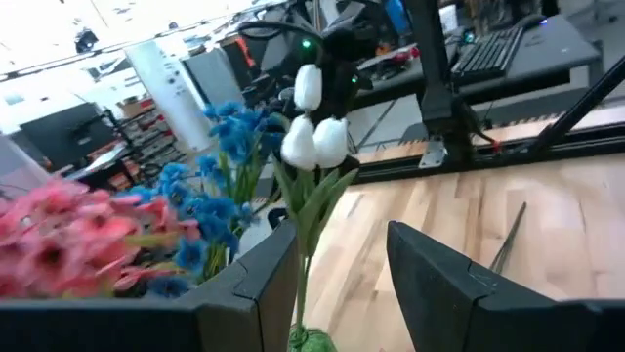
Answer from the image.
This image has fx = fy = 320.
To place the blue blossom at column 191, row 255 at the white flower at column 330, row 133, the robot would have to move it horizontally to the right in the image.
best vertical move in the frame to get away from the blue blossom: up
